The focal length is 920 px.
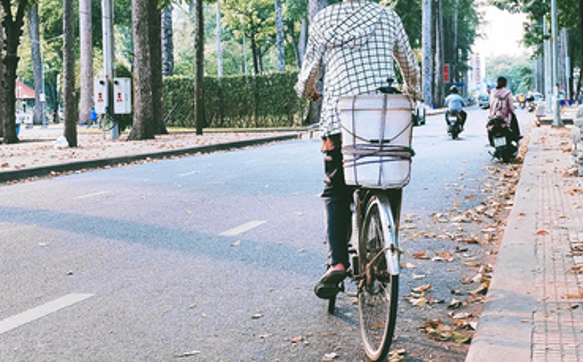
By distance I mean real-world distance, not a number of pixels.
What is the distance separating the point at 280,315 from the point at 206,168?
1182cm

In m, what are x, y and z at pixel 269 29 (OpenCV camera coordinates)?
(-1.66, -11.40, 68.82)

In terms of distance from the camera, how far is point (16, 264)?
7416 millimetres

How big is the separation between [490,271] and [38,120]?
61.1 meters

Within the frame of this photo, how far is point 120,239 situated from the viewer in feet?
28.3

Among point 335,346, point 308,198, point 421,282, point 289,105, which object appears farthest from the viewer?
point 289,105

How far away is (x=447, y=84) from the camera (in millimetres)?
73504

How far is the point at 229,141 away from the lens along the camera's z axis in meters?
25.9

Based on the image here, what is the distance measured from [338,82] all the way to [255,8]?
212 ft

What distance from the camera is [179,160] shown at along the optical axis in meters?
20.1

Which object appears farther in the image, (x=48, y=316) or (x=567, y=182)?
(x=567, y=182)

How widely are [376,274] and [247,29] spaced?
65137mm

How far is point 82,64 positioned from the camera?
48.0 m

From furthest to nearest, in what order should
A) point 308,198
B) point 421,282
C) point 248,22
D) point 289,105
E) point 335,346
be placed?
1. point 248,22
2. point 289,105
3. point 308,198
4. point 421,282
5. point 335,346

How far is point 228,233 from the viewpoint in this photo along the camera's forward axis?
8903mm

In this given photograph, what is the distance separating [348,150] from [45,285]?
300 centimetres

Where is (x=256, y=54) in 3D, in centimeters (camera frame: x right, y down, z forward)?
(-275, -1003, 7270)

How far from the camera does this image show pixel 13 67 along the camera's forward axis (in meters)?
33.5

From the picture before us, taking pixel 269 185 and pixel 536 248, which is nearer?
pixel 536 248

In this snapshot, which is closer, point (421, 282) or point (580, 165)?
point (421, 282)

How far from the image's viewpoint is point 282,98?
39.1m

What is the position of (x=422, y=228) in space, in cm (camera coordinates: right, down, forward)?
(132, 48, 919)

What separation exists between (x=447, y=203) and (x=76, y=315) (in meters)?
6.47
